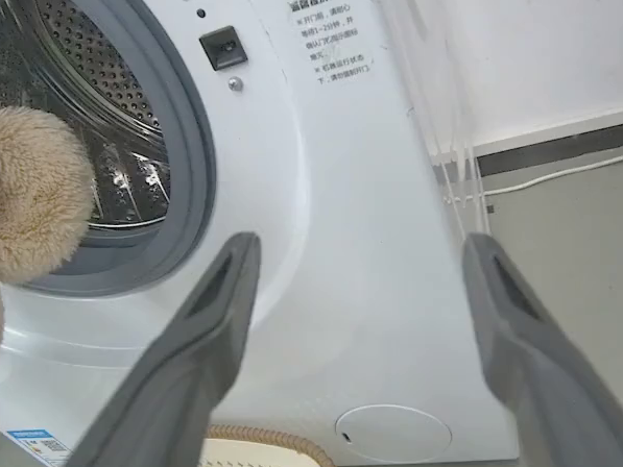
I'd like to know which is nearer the camera: pixel (x=303, y=399) or pixel (x=556, y=181). pixel (x=303, y=399)
Please report the distance between the lens and pixel (x=173, y=434). [centimetres] A rough figure will do. Leave out the unit. 7
Depth reading at pixel (x=518, y=355) (centimetres)? A rough figure will do. Leave out the unit. 8
Report the depth value at pixel (x=121, y=150). [centimetres] A rough figure will do. Leave out the unit. 47
Which would the camera see as farther away: pixel (x=574, y=364) or pixel (x=279, y=333)? pixel (x=279, y=333)
